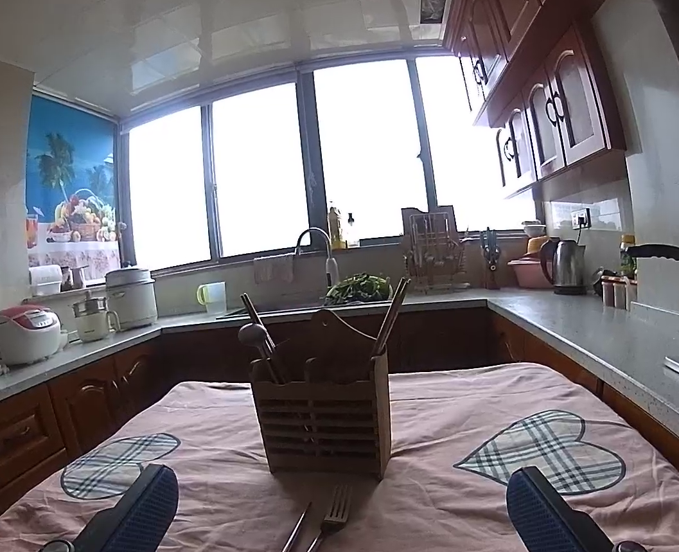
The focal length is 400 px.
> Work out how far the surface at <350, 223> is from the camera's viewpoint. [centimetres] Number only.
214.2
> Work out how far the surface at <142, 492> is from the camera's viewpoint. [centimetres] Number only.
7.9
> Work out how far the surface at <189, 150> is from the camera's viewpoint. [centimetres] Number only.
242.0
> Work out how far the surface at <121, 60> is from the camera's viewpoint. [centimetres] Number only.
170.6
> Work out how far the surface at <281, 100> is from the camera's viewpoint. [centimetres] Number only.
233.1
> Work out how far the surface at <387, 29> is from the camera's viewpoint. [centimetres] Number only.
192.3
